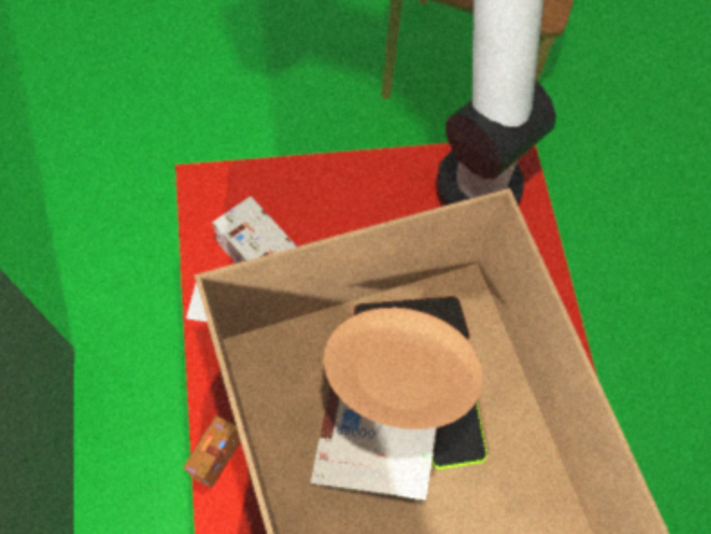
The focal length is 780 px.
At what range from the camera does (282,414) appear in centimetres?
106.9

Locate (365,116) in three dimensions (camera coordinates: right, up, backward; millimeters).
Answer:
(33, 426, -2214)

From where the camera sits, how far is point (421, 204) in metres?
1.21

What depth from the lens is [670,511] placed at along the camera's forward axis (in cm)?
178.5

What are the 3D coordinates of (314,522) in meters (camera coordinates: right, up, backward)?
(-0.050, -0.330, -1.012)

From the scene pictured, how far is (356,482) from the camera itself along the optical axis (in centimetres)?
101.3

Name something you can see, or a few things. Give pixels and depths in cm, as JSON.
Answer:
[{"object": "plate", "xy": [403, 368], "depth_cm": 99.0}]

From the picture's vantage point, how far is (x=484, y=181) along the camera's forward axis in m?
1.13

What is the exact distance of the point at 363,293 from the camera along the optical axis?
1.13 metres

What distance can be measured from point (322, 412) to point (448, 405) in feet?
0.67

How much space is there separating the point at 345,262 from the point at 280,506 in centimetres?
32.7

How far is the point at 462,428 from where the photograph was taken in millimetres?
1058

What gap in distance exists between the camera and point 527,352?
3.488 feet
